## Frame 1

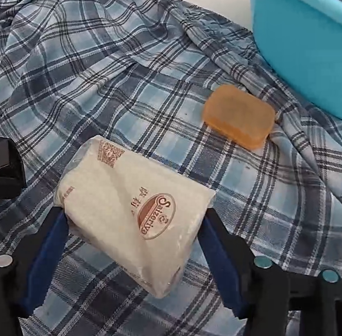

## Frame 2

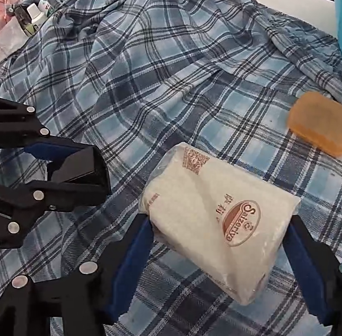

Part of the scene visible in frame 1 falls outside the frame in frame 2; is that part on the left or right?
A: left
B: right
B

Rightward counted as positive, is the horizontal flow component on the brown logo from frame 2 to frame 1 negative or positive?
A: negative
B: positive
A

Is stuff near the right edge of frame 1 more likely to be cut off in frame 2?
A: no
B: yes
B

